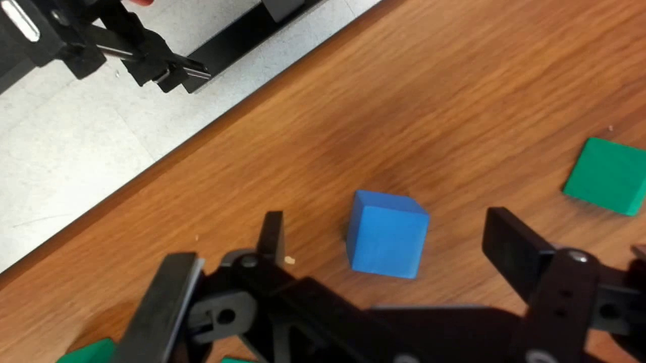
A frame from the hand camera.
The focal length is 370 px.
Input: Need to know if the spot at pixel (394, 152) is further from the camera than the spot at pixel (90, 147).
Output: Nope
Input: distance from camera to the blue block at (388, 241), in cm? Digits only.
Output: 16.3
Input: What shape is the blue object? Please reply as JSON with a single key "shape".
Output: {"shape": "cube"}
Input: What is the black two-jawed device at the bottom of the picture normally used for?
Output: It is a gripper, normally used for grasping and picking up objects.
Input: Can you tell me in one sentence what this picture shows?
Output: A robot gripper's black jaws are open around a blue block on a wood-grain surface, with green blocks nearby and part of another black mechanism over a pale floor at the top left.
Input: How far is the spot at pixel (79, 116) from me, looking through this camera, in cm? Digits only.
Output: 95.8
